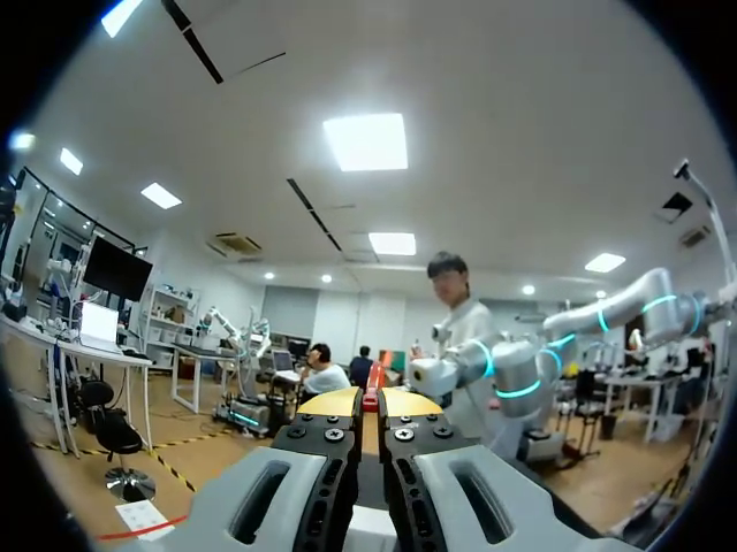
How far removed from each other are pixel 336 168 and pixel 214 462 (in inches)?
107.93

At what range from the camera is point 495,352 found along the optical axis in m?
0.480

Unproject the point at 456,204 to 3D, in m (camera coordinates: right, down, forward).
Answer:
(0.866, -0.844, 2.360)

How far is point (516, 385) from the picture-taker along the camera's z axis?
40.9 centimetres

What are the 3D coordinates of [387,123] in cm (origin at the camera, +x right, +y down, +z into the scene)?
(9.6, -113.5, 144.7)

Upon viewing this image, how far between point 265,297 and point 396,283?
3.249 meters

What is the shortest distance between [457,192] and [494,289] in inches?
112.58

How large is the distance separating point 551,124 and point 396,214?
6.312 feet

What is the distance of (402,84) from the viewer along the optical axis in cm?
115.7

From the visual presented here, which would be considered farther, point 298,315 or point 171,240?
point 298,315

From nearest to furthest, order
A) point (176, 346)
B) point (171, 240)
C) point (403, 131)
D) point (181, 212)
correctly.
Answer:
1. point (403, 131)
2. point (176, 346)
3. point (181, 212)
4. point (171, 240)

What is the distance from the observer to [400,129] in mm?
1492

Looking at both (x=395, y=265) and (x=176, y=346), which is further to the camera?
(x=395, y=265)

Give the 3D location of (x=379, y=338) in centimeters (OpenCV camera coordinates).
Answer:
(11.5, 111.8, 495.2)

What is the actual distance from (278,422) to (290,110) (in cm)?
297.4

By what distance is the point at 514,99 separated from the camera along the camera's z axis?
1.060 meters

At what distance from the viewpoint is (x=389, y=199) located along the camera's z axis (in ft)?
8.030

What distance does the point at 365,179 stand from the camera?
7.139ft

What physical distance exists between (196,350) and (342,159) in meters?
2.767

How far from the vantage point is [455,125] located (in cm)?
143.4

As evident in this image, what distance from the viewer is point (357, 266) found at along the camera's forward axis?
421.4 cm

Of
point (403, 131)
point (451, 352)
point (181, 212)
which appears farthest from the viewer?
point (181, 212)

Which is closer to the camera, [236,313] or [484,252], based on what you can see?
[484,252]
